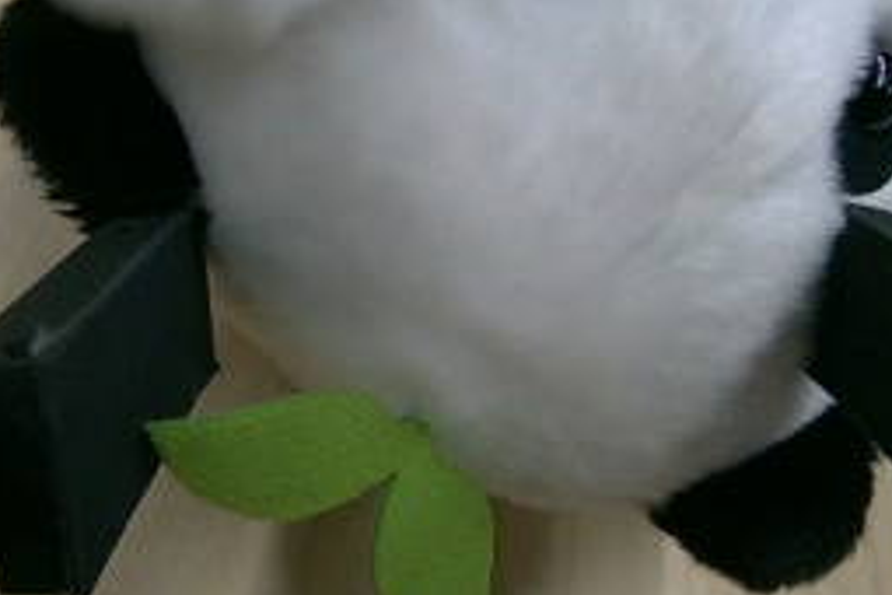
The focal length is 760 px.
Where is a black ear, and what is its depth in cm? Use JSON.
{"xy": [767, 519], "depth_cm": 8.7}
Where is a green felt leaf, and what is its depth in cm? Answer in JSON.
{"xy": [281, 460], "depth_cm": 7.8}
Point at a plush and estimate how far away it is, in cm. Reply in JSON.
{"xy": [533, 22], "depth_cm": 7.3}
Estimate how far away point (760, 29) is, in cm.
7.6
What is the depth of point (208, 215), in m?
0.084
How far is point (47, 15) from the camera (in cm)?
7.5
